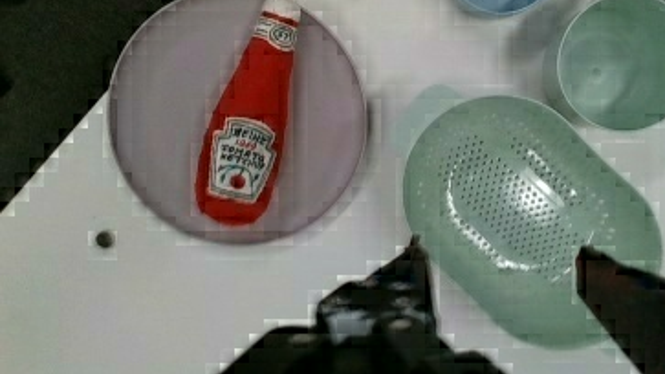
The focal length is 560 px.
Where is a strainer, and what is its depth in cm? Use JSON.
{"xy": [515, 197], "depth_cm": 55.0}
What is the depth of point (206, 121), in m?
0.570
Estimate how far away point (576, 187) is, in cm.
53.9
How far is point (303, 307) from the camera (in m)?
0.578
